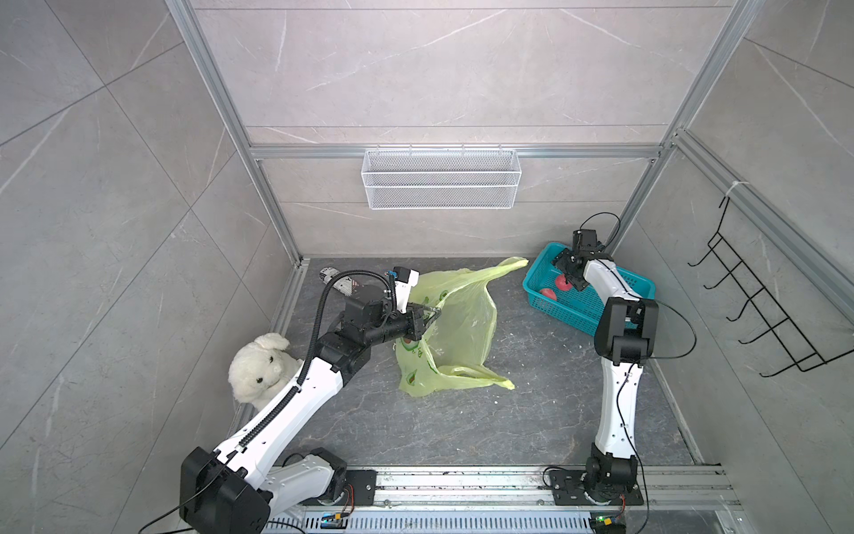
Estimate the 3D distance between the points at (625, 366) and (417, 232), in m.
0.779
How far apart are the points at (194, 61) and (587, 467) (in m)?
1.264
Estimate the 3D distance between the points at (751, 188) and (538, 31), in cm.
57.8
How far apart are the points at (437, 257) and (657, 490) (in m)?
0.904
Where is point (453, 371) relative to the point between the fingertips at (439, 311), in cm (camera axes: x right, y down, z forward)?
3.1, 13.7, 0.6
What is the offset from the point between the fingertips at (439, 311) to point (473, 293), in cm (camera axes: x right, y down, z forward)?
9.0, -3.7, 12.7
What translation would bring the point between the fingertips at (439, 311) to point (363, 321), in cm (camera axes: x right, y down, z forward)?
-13.5, 0.5, -16.1
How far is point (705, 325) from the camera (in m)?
0.836
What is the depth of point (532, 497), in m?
0.743
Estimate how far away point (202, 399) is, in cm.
74.4
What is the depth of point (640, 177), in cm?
101.3
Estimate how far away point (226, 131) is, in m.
0.862
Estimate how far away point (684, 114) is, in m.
0.847
